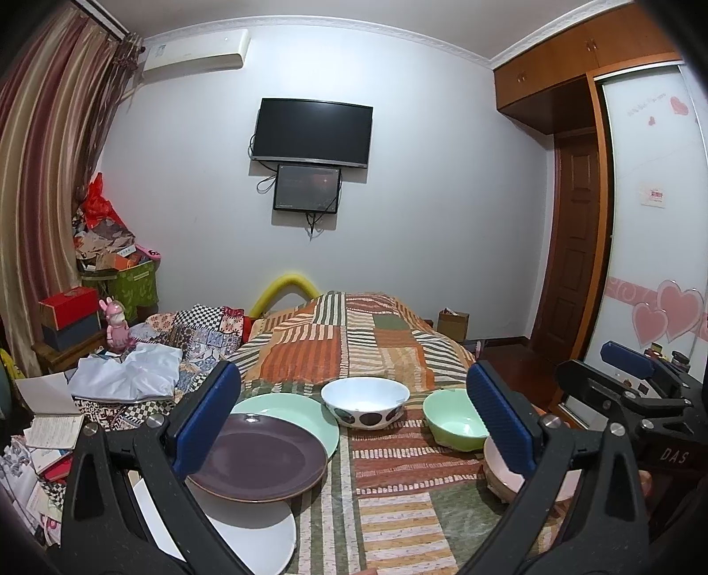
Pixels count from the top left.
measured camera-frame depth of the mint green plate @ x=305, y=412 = 0.41 m
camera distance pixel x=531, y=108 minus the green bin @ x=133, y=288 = 0.22 m
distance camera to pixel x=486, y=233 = 1.92 m
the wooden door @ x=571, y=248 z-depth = 1.69 m
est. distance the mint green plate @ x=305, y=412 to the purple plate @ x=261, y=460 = 0.13 m
